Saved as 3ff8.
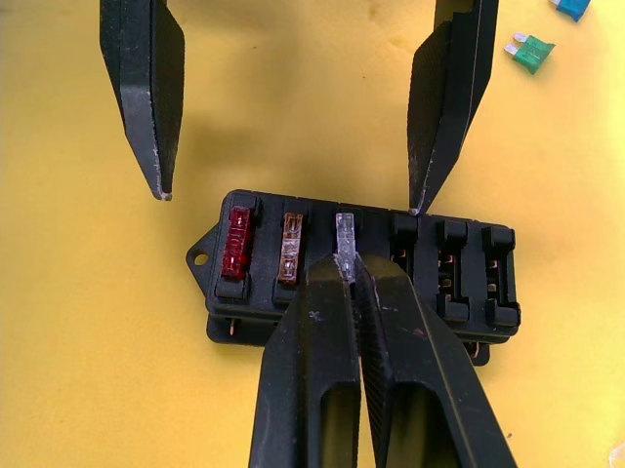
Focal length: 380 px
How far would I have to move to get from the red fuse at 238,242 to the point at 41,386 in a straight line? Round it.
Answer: 3 inches
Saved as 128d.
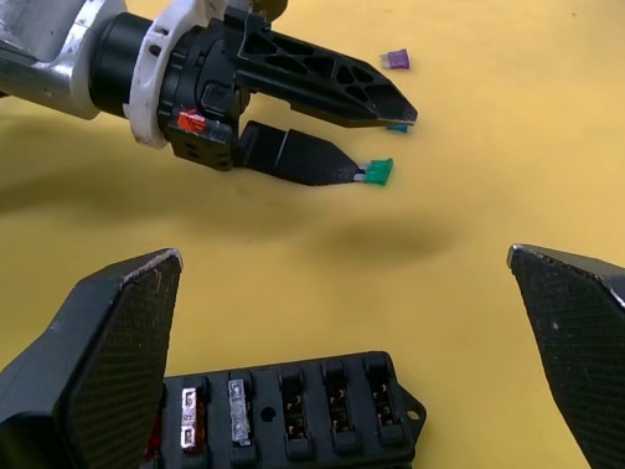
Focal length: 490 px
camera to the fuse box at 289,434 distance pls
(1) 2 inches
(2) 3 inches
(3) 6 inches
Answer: 3
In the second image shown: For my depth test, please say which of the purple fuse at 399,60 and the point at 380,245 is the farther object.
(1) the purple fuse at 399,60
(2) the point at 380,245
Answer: 1
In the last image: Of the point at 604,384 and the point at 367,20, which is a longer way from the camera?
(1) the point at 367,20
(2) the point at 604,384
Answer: 1
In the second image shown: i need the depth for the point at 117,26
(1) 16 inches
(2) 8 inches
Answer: 2
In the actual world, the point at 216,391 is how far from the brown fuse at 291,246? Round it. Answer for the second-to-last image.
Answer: 2 inches
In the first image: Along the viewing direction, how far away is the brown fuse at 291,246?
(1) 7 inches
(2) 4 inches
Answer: 2
